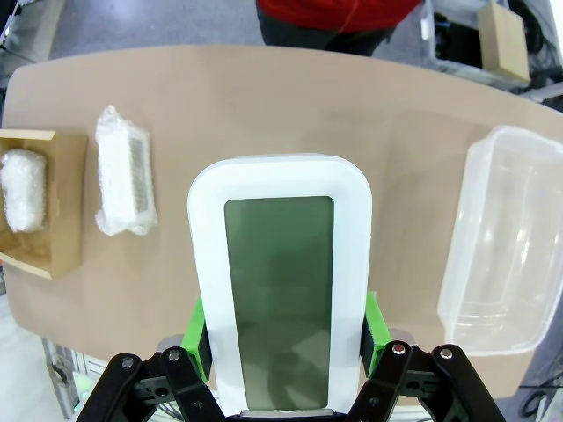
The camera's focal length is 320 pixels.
What distance separates the bare white clock at (280, 280) from the camera?
1: 11 centimetres 2: 6 centimetres
1
How far away does pixel (263, 170) sit from the point where this was shot?
1: 3 centimetres 2: 10 centimetres 3: 5 centimetres
2
Guess how far pixel (510, 338) is from the lens.
1: 25 centimetres 2: 41 centimetres 3: 66 centimetres 4: 106 centimetres
2
Estimate the true distance between pixel (192, 364) and the bare white clock at (280, 280). Report lengths in cm. A rough figure will do.
4 centimetres
Is pixel (364, 221) less than 8 centimetres away from where the picture was taken?
1: Yes 2: No
2
depth of pixel (195, 170)
1: 101 centimetres 2: 69 centimetres 3: 48 centimetres
3
